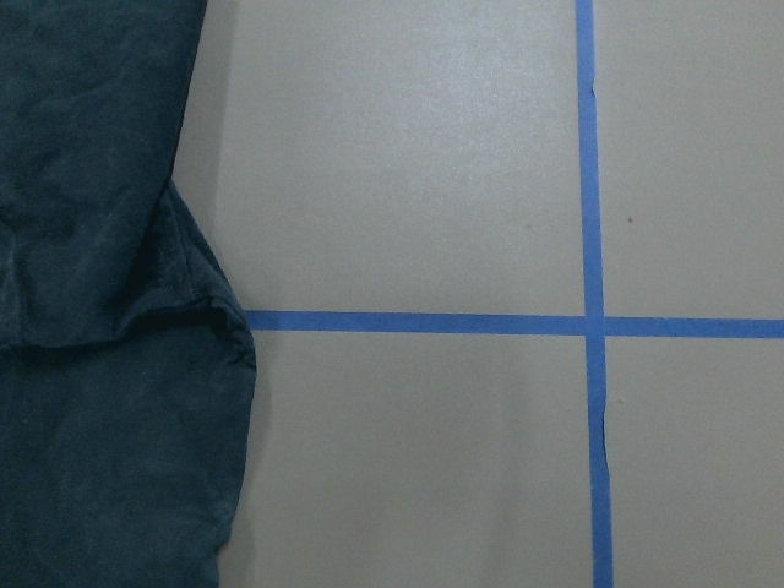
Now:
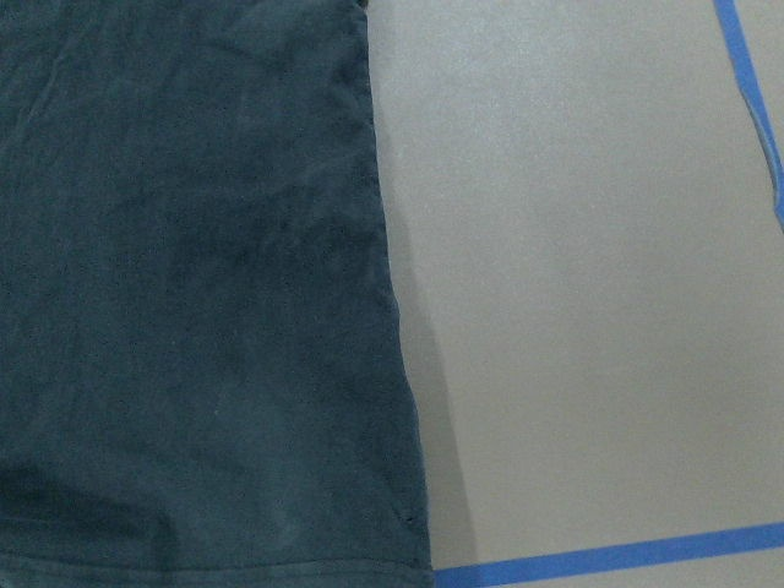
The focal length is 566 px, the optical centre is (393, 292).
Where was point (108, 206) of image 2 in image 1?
out of view
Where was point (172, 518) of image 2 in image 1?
out of view
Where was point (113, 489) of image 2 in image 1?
out of view
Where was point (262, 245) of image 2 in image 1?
out of view
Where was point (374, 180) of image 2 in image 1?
out of view
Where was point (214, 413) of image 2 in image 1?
out of view
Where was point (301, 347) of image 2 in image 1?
out of view
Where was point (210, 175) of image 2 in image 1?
out of view
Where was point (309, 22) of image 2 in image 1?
[153, 567]
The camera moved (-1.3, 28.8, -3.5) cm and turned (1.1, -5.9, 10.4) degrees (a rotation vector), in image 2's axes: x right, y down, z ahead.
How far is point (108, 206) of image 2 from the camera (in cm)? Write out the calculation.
Same point in image 1: out of view, so can't triangulate
Depth by eye ≈ 29.2 cm
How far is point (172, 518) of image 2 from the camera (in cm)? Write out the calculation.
Same point in image 1: out of view, so can't triangulate
Depth by eye ≈ 26.2 cm
